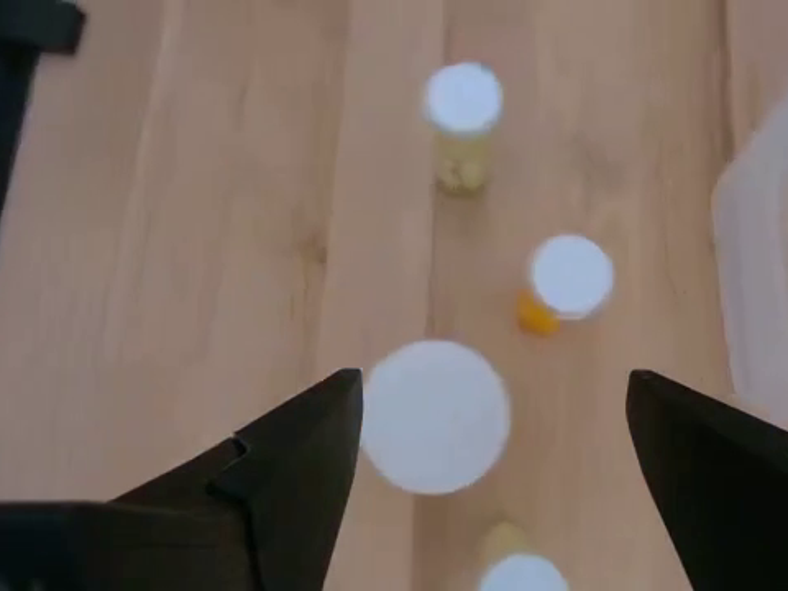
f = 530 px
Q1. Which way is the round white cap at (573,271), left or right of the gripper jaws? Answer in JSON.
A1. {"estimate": "right"}

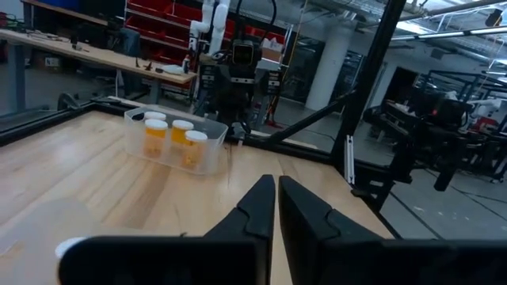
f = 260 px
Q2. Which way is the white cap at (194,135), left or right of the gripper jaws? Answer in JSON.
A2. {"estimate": "left"}

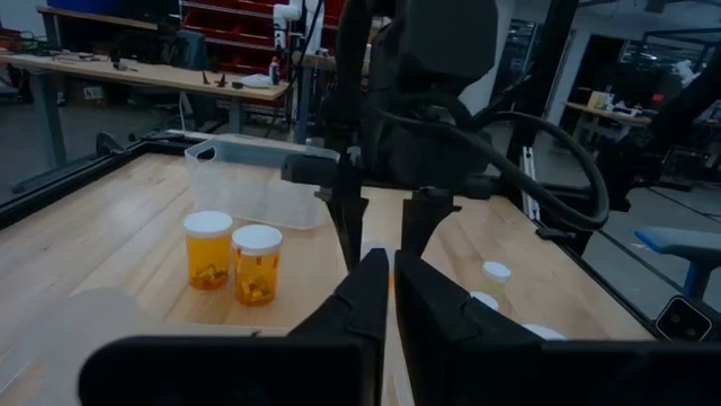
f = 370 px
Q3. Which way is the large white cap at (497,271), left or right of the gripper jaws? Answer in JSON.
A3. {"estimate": "right"}

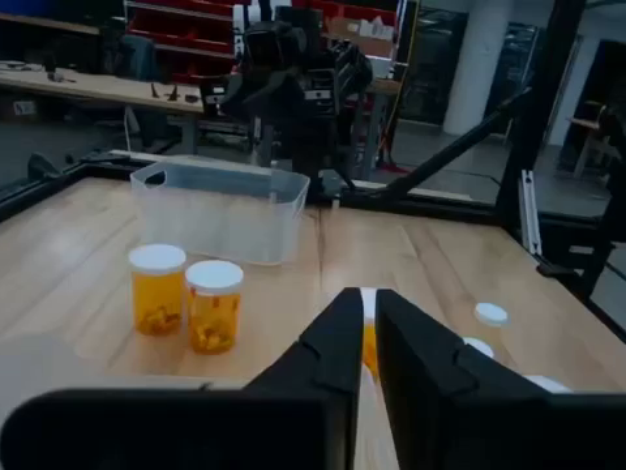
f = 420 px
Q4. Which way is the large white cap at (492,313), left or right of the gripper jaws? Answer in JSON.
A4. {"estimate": "right"}

